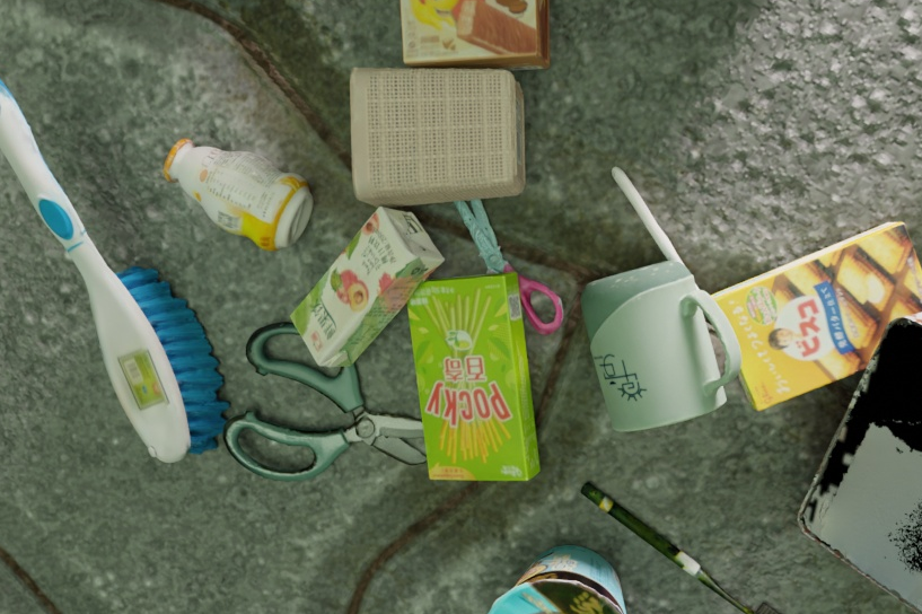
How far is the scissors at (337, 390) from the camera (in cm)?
82.1
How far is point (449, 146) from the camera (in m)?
0.69
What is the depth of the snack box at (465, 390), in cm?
78.5
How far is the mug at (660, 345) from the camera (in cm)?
72.3
